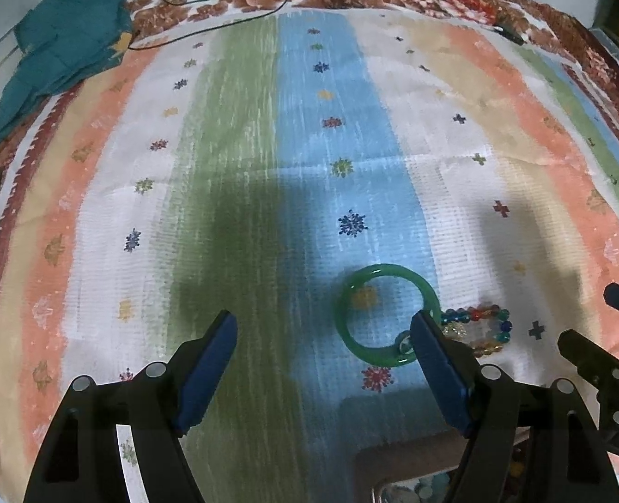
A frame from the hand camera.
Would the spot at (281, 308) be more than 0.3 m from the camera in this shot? No
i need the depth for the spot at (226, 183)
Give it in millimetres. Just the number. 240
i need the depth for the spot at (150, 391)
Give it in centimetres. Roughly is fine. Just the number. 7
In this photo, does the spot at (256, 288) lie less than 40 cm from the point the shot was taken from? Yes
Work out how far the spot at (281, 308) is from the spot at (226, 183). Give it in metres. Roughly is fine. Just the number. 0.12
